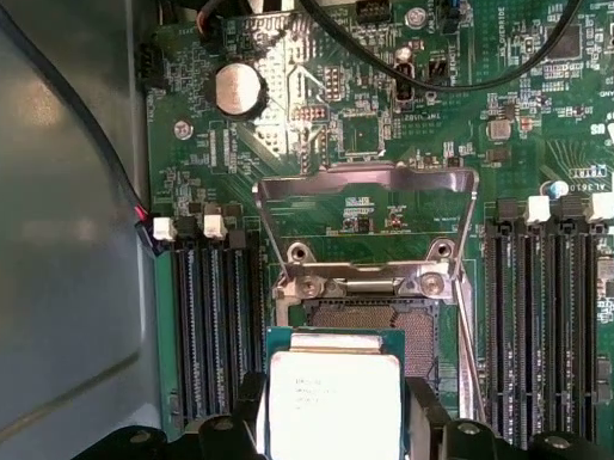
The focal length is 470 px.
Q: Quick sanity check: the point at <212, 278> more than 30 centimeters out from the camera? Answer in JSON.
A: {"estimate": false}
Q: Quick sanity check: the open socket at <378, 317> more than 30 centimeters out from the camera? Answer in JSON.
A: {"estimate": false}
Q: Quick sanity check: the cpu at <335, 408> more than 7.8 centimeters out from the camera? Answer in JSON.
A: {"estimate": true}
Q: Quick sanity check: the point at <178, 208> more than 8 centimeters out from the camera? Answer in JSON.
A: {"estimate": true}
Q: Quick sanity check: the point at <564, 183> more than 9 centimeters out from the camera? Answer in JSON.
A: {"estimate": true}
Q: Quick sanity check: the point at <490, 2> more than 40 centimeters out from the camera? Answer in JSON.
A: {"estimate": false}
